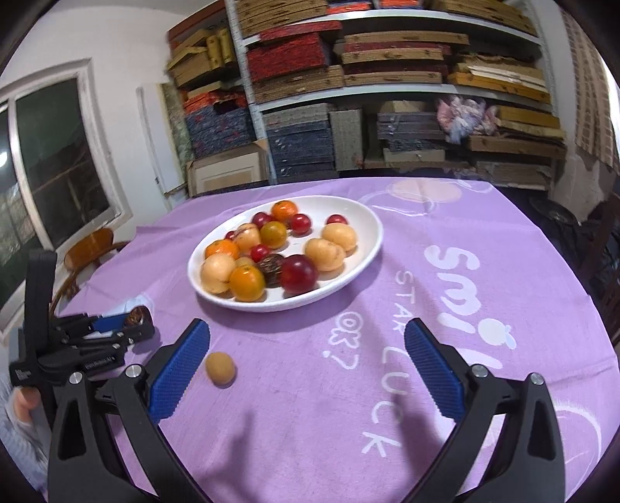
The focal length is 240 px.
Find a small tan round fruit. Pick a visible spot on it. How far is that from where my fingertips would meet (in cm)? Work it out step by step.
Where the fingertips would meet: pixel (308, 319), depth: about 12.9 cm
Small tan round fruit: pixel (326, 254), depth: about 24.3 cm
Forward = object depth - fingertip depth = 24.3 - 12.9 = 11.4 cm
Right of the fingertips: about 1.9 cm
Down from the fingertips: about -3.7 cm
Straight-line distance = sqrt(forward^2 + right^2 + down^2) = sqrt(11.4^2 + 1.9^2 + (-3.7)^2) = 12.1 cm
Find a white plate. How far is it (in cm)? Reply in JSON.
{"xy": [317, 206], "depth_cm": 39.1}
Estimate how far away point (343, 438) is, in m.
0.126
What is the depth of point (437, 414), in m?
0.121
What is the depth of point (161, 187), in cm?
136.9
